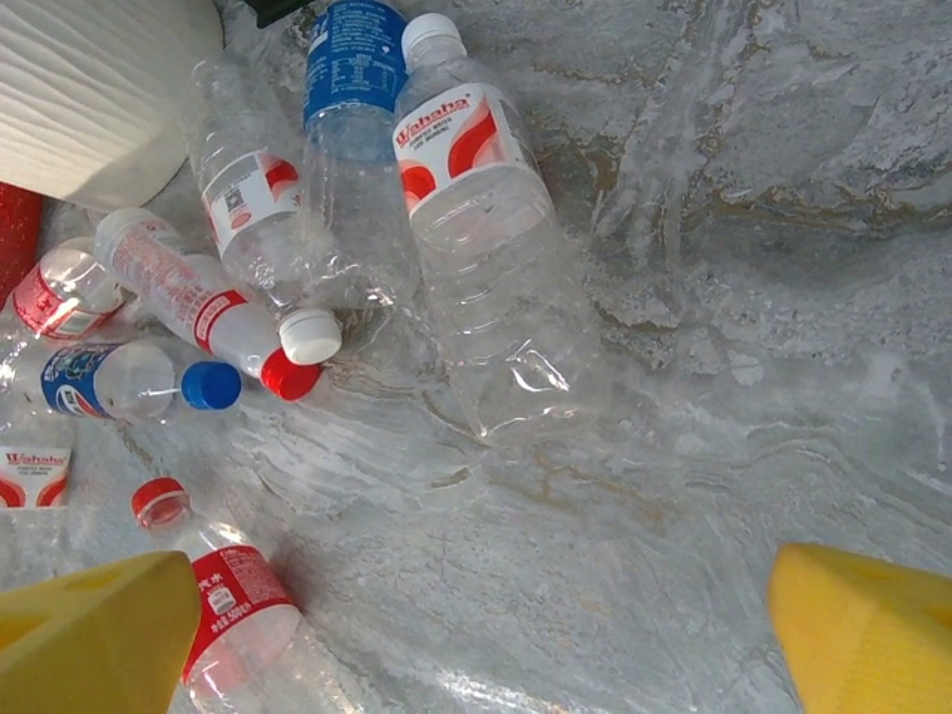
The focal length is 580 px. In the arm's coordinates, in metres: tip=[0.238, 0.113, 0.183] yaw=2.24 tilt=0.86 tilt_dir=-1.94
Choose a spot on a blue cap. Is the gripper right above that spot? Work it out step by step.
Blue cap: pixel (210, 383)
Going straight down, the gripper lands at: (698, 537)
Offset right in the image ≈ -0.264 m
Offset up in the image ≈ 0.090 m
Image right, in the arm's axes = (cos(yaw), sin(yaw)) = (cos(2.24), sin(2.24)) = (-0.620, 0.784)
Image up, in the arm's axes = (-sin(yaw), cos(yaw)) = (-0.784, -0.620)
Move = offset right · image right + offset up · image up = -0.264 · (-0.620, 0.784) + 0.090 · (-0.784, -0.620) = (0.093, -0.263) m
Goal = tip + move = (0.238, 0.113) + (0.093, -0.263) = (0.331, -0.150) m
Distance to move = √(0.093² + (-0.263)²) = 0.279 m
Lined up (within 0.02 m)? 0.279 ≥ 0.02, so no
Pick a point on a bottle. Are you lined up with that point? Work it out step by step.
Bottle: pixel (521, 348)
Going straight down, the gripper lands at: (698, 537)
Offset right in the image ≈ -0.047 m
Offset up in the image ≈ 0.073 m
Image right, in the arm's axes = (cos(yaw), sin(yaw)) = (cos(2.24), sin(2.24)) = (-0.620, 0.784)
Image up, in the arm's axes = (-sin(yaw), cos(yaw)) = (-0.784, -0.620)
Move = offset right · image right + offset up · image up = -0.047 · (-0.620, 0.784) + 0.073 · (-0.784, -0.620) = (-0.028, -0.082) m
Goal = tip + move = (0.238, 0.113) + (-0.028, -0.082) = (0.210, 0.031) m
Distance to move = √((-0.028)² + (-0.082)²) = 0.087 m
Lined up (within 0.02 m)? 0.087 ≥ 0.02, so no
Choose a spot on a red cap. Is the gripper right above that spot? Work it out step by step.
Red cap: pixel (286, 378)
Going straight down, the gripper lands at: (698, 537)
Offset right in the image ≈ -0.214 m
Offset up in the image ≈ 0.089 m
Image right, in the arm's axes = (cos(yaw), sin(yaw)) = (cos(2.24), sin(2.24)) = (-0.620, 0.784)
Image up, in the arm's axes = (-sin(yaw), cos(yaw)) = (-0.784, -0.620)
Move = offset right · image right + offset up · image up = -0.214 · (-0.620, 0.784) + 0.089 · (-0.784, -0.620) = (0.063, -0.223) m
Goal = tip + move = (0.238, 0.113) + (0.063, -0.223) = (0.301, -0.110) m
Distance to move = √(0.063² + (-0.223)²) = 0.232 m
Lined up (within 0.02 m)? 0.232 ≥ 0.02, so no
